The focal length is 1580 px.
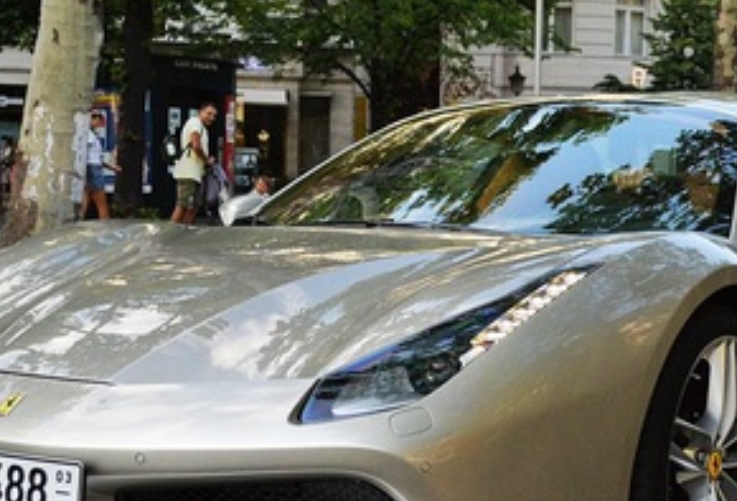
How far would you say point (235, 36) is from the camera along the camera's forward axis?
3563 cm

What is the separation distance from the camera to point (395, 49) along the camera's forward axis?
32.0m

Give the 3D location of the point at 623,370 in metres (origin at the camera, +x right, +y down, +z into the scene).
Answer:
(0.54, 0.25, 3.31)

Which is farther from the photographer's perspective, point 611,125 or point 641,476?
point 611,125

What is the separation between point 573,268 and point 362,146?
1.71 m

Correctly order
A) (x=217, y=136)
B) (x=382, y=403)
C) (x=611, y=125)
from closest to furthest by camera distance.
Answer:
(x=382, y=403) → (x=611, y=125) → (x=217, y=136)

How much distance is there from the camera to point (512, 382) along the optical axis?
122 inches

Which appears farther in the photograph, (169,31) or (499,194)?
(169,31)

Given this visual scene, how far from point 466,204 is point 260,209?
2.49ft

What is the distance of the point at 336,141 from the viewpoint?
49.7m

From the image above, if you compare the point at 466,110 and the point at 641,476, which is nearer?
the point at 641,476

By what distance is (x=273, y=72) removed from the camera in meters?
47.8

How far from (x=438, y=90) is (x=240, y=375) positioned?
3754cm

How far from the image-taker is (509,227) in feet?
13.4

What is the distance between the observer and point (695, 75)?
39.8 metres

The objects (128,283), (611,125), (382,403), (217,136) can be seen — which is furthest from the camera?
(217,136)

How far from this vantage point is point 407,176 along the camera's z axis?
4.59 metres

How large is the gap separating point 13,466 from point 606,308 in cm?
126

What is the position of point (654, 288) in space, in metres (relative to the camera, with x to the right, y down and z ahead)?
(0.63, 0.08, 3.49)

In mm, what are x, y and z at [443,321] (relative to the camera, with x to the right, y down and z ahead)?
(153, 145, 3230)

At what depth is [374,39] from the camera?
31.7 metres

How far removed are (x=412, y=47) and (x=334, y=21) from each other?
167 cm

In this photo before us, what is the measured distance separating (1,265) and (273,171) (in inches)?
1775
